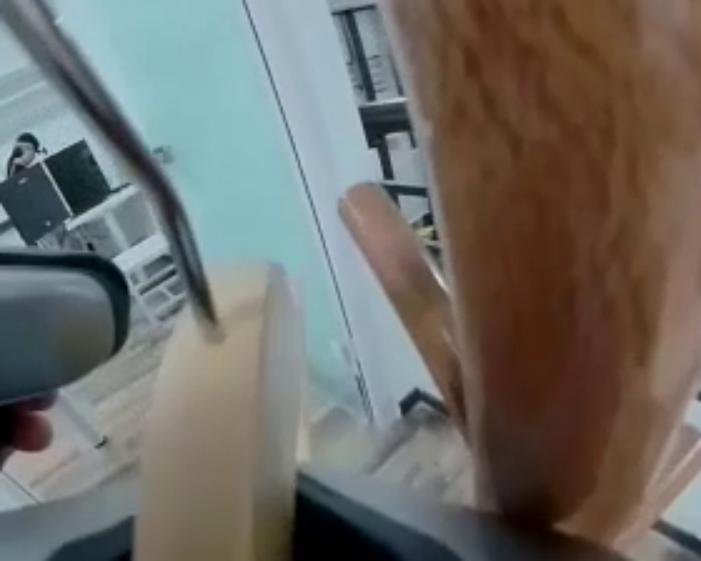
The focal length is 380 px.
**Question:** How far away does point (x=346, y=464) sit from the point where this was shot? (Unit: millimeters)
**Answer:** Close to 1249 millimeters.

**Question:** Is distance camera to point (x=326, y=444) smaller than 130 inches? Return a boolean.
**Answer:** True

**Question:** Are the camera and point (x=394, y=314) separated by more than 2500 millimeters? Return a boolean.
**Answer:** False

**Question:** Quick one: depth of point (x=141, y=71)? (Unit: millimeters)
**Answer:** Depth: 1165 millimeters.

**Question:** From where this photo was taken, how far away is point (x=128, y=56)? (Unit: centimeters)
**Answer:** I'd say 117.0 centimeters.

